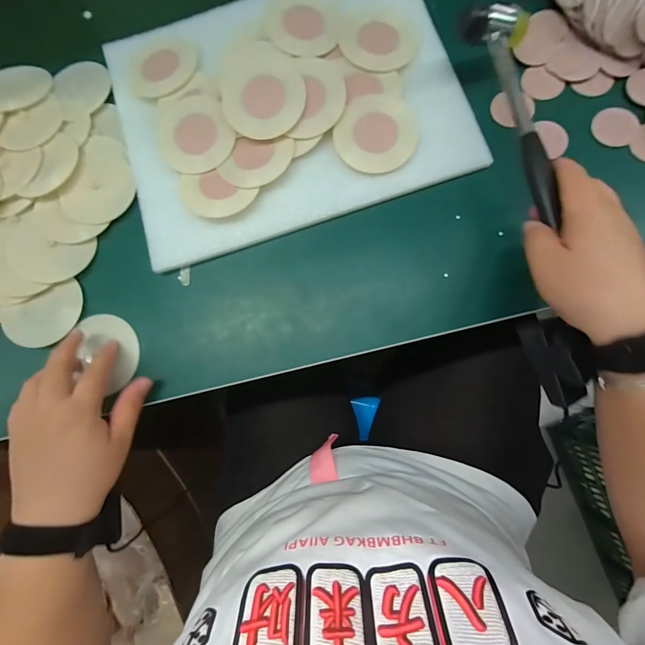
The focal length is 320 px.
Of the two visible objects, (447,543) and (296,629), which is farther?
(447,543)

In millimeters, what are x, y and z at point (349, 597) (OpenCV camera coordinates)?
(18, 182, 210)

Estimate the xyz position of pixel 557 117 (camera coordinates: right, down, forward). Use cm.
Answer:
(25.1, -21.9, 34.0)

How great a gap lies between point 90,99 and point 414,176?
0.388 meters

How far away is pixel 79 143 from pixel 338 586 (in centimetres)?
50.1

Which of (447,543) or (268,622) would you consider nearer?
(268,622)

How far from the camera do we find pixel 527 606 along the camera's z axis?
0.192 m

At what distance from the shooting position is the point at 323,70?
33.2cm

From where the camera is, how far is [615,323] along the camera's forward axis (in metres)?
0.207

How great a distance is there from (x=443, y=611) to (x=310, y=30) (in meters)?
0.524

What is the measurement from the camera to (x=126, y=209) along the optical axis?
357 mm

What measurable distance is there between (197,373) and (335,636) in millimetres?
238

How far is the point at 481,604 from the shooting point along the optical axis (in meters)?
0.194

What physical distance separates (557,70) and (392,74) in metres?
0.177

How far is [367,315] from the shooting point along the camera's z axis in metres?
0.329

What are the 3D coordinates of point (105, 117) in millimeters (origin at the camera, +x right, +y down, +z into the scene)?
(-252, -239, 371)

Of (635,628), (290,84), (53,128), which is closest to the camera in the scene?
(635,628)

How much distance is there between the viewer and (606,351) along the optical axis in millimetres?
219

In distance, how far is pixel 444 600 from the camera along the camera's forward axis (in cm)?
20.1

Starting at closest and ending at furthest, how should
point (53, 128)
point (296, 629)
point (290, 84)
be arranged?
point (296, 629)
point (290, 84)
point (53, 128)

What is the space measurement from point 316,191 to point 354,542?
0.321 metres

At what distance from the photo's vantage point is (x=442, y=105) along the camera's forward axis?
1.096ft

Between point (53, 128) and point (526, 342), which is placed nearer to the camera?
point (526, 342)
